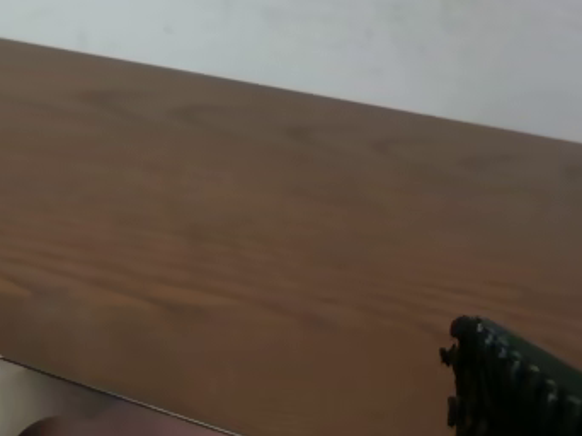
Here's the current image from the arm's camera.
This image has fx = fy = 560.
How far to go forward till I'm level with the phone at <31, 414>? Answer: 9.4 cm
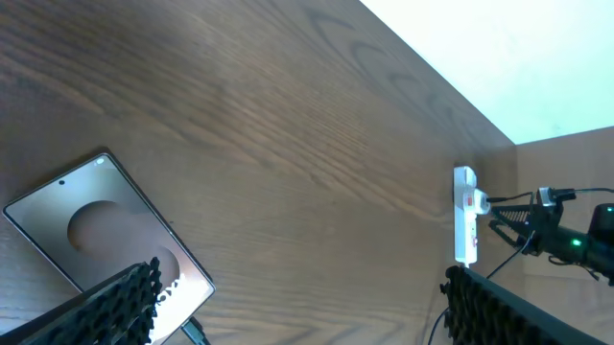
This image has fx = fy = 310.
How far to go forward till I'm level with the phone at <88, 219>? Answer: 13.4 cm
